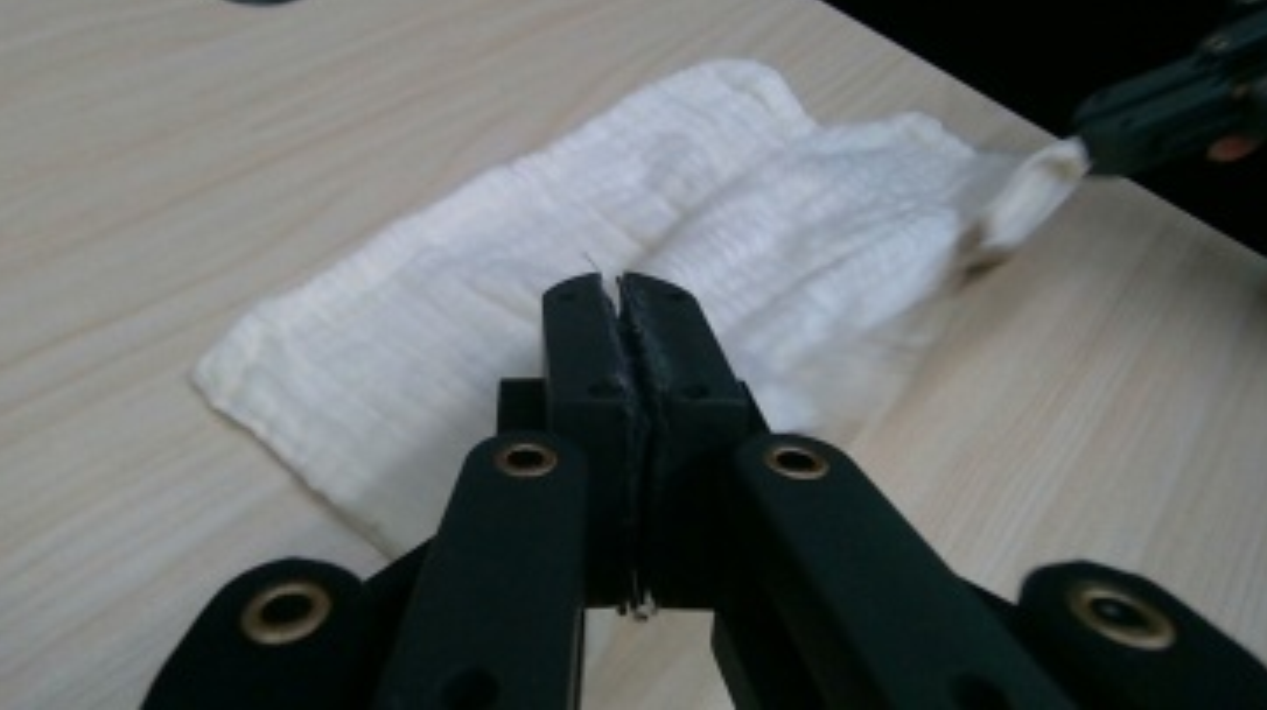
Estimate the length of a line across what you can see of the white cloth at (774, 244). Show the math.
True span ~ 27.8 cm
Edge pixels: (214, 405), (1082, 156)
Span in pixels = sqrt((1082 - 214)**2 + (405 - 156)**2) = 903 px
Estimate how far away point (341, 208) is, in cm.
27.5
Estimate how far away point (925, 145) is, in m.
0.327
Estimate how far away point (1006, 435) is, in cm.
25.4
